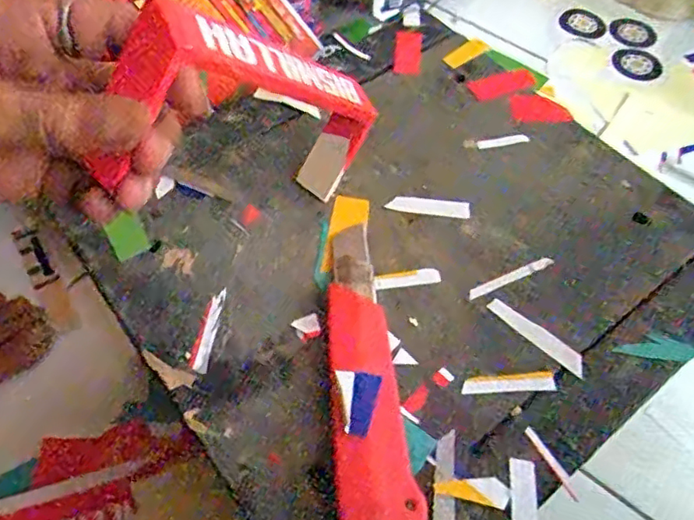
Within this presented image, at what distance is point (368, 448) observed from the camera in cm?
24.5

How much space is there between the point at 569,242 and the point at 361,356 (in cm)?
12.9

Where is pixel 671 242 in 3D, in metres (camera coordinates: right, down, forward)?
(0.168, -0.009, 0.310)

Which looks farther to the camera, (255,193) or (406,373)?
(255,193)

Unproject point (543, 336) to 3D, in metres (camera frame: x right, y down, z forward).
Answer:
(0.093, 0.036, 0.286)

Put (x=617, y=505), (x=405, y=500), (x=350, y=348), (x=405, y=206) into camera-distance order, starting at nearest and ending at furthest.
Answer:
(x=405, y=500) → (x=350, y=348) → (x=405, y=206) → (x=617, y=505)

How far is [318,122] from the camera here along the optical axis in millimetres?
363

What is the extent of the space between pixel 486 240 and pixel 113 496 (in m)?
0.32

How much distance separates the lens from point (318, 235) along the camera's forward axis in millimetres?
319

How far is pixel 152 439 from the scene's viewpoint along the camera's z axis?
0.45 meters

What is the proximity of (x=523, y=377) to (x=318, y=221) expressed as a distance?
0.13m

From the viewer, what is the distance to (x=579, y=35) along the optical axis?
0.71m

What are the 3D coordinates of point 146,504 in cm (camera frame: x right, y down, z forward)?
(-14.2, 17.4, 43.0)

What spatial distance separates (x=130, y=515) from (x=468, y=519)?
28.3 centimetres

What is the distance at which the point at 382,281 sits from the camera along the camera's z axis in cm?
29.9

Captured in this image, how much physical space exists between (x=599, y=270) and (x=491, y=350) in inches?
2.80

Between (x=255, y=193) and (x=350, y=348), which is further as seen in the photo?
(x=255, y=193)

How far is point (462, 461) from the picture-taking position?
0.828 ft

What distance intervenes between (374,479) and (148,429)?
10.70 inches

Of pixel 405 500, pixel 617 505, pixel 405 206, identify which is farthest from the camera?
pixel 617 505

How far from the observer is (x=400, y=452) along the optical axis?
0.25 meters

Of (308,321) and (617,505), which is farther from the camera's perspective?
(617,505)

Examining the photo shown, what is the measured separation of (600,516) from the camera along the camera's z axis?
43.4cm
